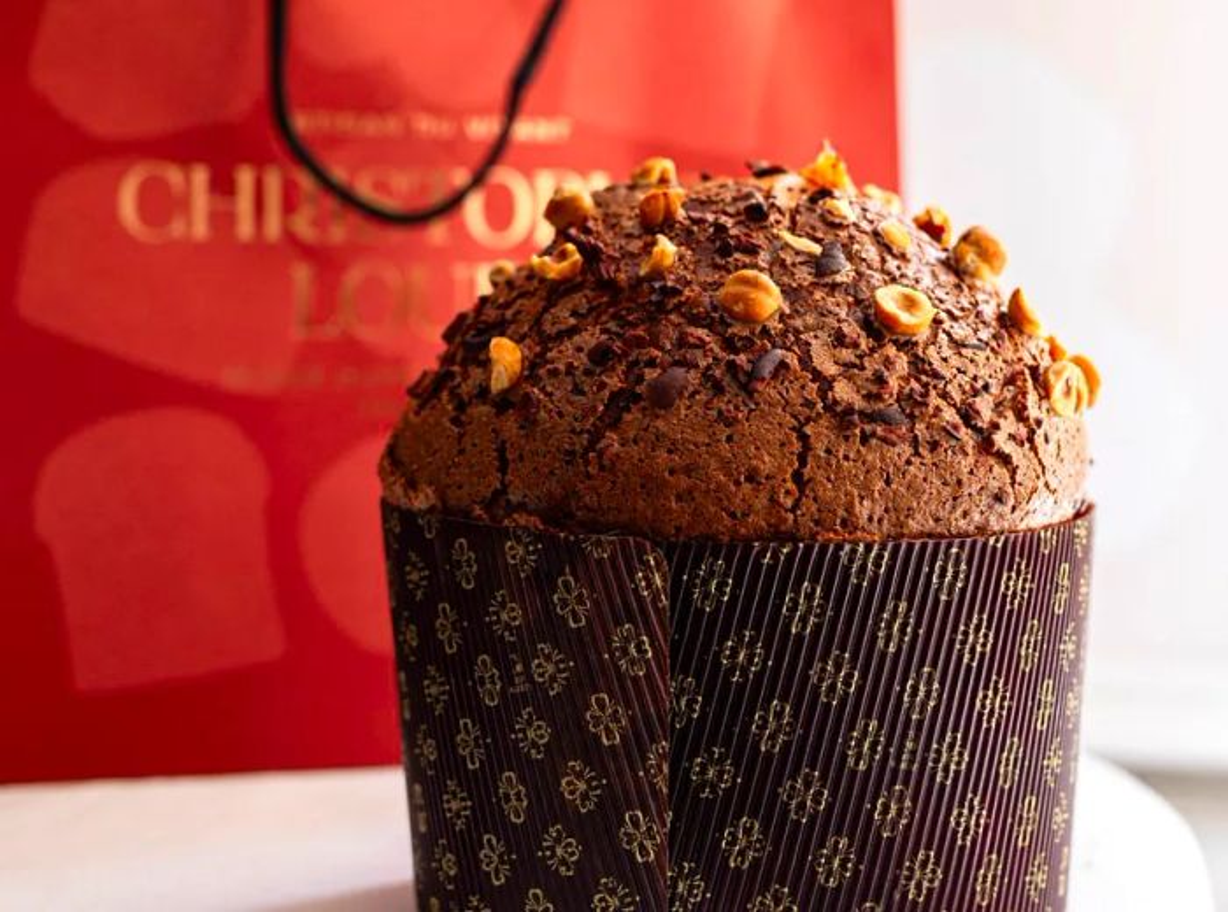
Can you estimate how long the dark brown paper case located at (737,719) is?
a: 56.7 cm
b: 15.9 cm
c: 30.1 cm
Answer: b
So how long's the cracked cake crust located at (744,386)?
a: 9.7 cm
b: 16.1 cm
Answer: b
